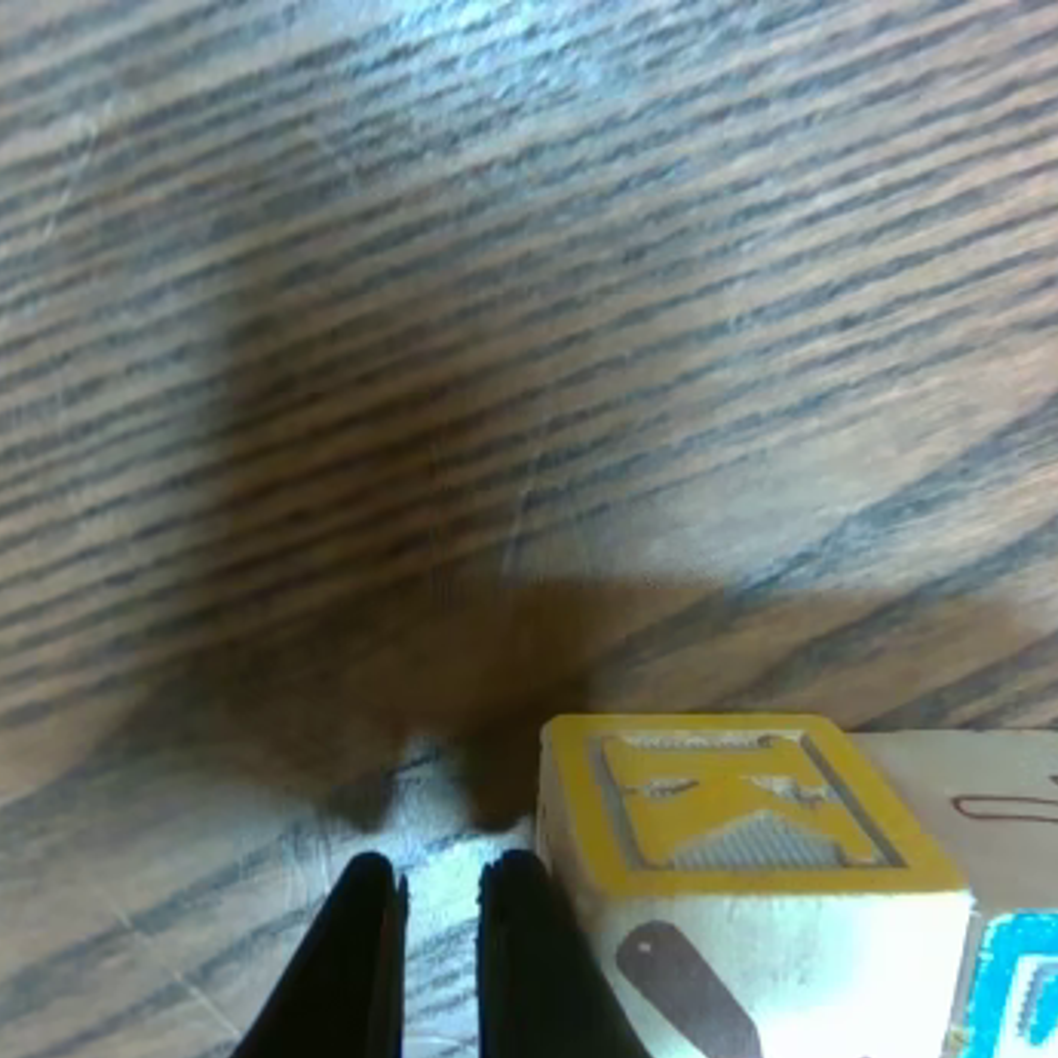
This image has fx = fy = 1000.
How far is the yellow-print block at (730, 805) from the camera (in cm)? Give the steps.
Actual span ≈ 3.0 cm
Edge pixels: (562, 805), (903, 805)
Span in pixels = 903 − 562 = 341 px
Distance = focal length × actual span ÷ span in pixels = 1000 × 3.0 ÷ 341 = 8.8 cm
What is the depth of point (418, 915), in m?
0.109
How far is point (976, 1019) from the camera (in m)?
0.081
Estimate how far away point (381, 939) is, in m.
0.076
